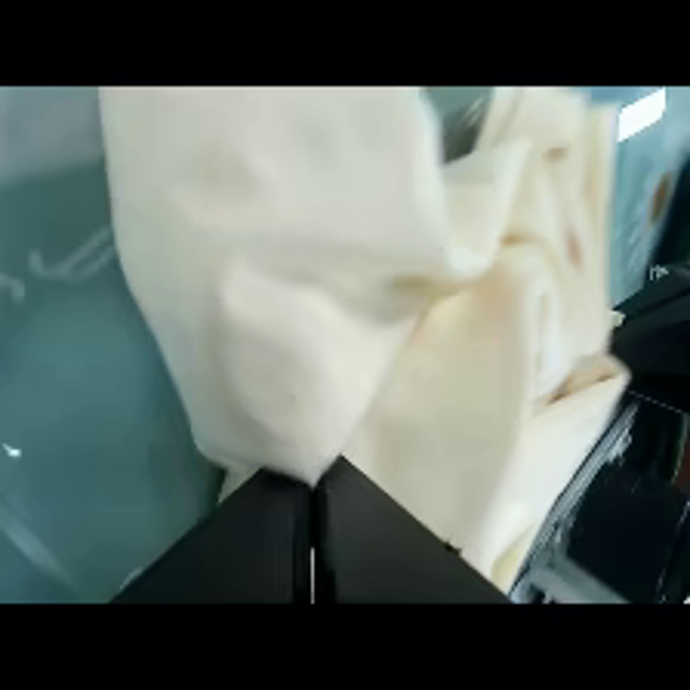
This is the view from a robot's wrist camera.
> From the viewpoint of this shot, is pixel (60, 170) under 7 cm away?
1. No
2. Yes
1. No
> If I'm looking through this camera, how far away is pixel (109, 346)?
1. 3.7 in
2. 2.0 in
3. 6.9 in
3. 6.9 in
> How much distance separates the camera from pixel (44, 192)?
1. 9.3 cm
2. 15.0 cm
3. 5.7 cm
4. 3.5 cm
2. 15.0 cm
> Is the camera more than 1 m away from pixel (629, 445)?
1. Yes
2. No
2. No
